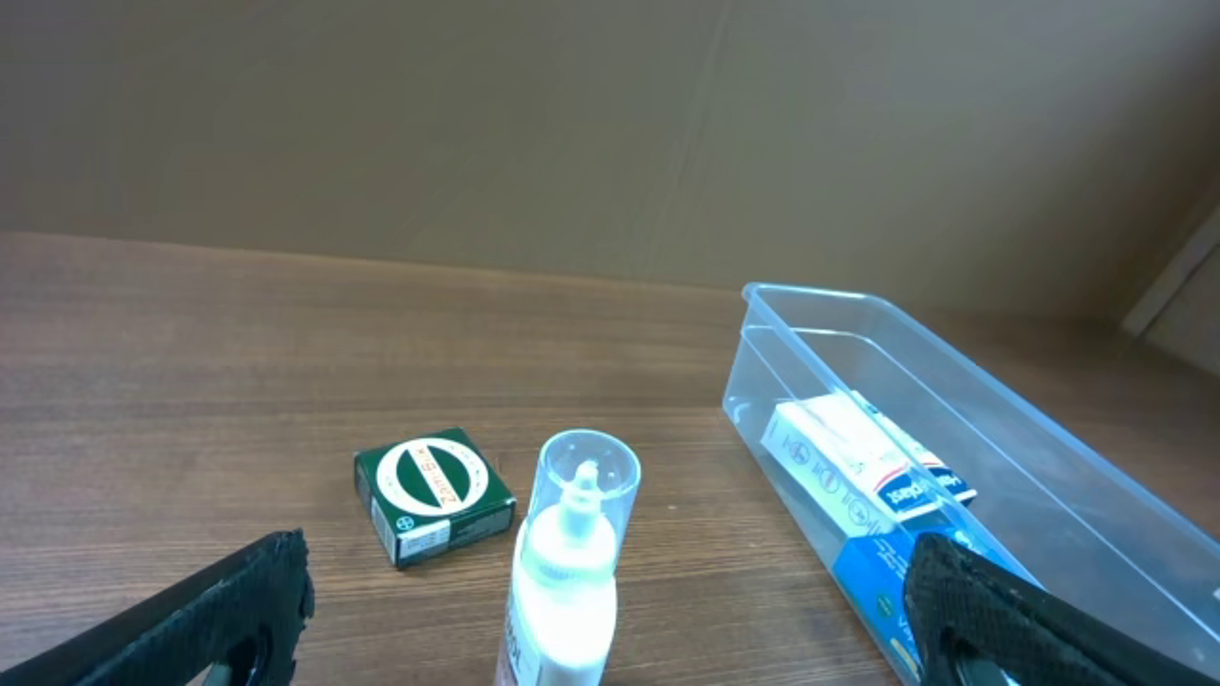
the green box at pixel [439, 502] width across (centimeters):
6.5
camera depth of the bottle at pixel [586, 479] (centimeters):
17.7
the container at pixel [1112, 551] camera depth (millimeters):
310
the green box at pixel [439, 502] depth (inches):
12.1
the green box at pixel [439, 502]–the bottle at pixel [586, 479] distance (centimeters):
15.7
